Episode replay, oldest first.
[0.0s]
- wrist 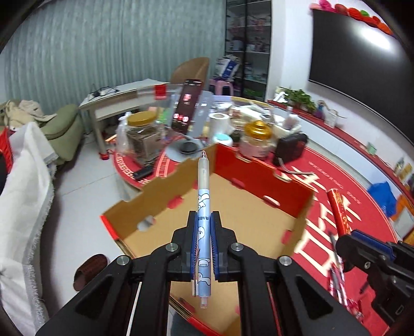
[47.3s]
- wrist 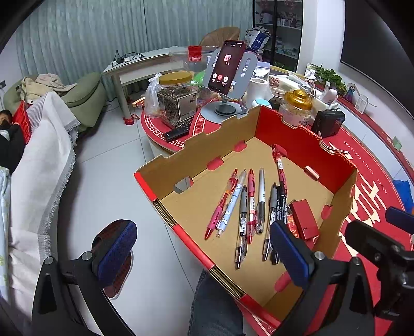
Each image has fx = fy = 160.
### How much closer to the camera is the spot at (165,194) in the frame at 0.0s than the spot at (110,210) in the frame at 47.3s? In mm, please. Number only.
444

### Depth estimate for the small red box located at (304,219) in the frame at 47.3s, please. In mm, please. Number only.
210

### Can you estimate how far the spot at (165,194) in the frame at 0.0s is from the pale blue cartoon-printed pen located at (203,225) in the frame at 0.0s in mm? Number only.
208

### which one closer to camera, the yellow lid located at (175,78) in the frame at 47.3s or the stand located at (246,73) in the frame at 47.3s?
stand

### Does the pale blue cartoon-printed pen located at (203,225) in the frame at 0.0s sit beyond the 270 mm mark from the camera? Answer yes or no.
No.

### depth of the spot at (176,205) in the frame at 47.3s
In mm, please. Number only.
264

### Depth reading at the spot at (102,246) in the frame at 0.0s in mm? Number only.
659

